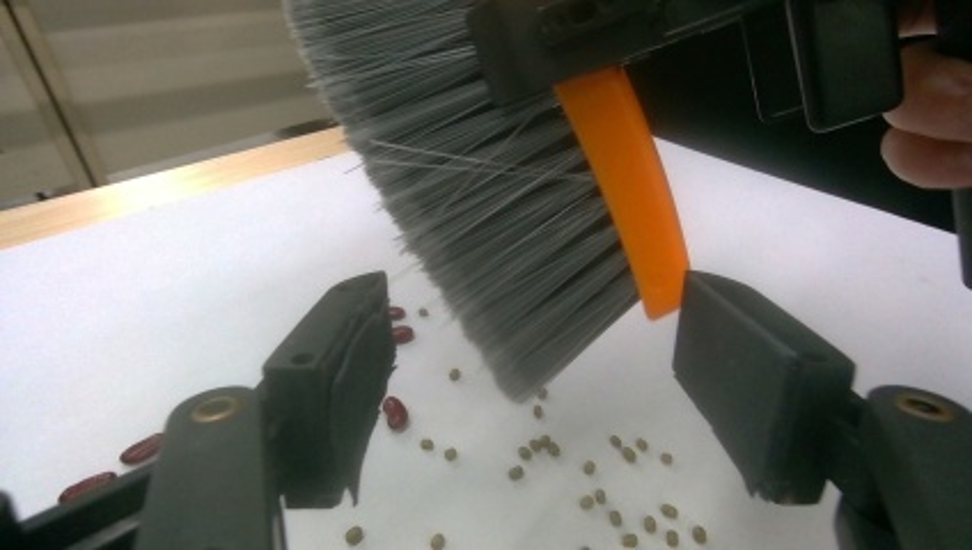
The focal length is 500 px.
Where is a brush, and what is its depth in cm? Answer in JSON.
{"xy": [477, 166], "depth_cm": 13.2}
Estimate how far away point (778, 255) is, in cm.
32.6
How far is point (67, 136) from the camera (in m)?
1.138
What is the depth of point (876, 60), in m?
0.098
